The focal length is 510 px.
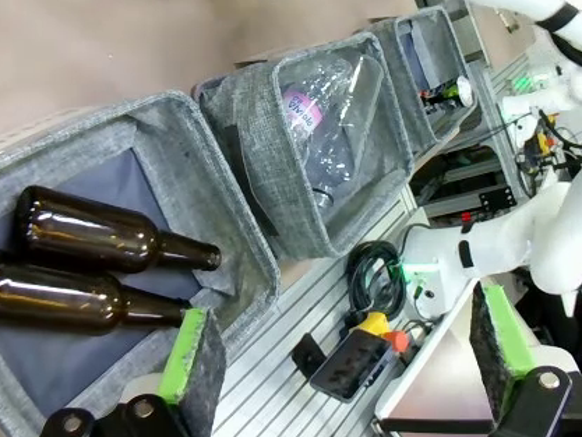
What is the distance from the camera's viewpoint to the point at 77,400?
1.262 ft

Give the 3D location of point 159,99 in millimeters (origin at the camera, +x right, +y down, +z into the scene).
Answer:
(-115, -101, 422)

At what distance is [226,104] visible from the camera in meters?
0.509

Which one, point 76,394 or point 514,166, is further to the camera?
point 514,166

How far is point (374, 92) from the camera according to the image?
70.7 cm

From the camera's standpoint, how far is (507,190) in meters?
2.083

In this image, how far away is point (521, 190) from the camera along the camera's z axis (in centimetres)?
197.0

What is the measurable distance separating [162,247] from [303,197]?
0.497 ft

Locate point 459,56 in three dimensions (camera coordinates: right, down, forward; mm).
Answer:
(344, -330, 959)

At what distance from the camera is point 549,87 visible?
1913 millimetres

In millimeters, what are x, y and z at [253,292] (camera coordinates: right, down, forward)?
(-37, 73, 493)

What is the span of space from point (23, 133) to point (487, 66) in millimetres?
1780

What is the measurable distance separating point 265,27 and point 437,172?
1.961 m

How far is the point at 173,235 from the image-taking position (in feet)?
1.445

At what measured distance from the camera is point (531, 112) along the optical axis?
6.182 ft

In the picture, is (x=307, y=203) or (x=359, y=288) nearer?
(x=307, y=203)

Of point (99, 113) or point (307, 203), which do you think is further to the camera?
point (307, 203)

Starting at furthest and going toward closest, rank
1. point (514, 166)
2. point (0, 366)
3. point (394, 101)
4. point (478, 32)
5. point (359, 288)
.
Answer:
point (514, 166) → point (478, 32) → point (359, 288) → point (394, 101) → point (0, 366)

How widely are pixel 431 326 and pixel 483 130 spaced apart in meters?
1.101

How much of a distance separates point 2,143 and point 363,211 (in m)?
0.424

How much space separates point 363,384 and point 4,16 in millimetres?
661

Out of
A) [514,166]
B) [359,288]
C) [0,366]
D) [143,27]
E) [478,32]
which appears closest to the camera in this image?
[0,366]

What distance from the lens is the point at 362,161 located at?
2.435ft
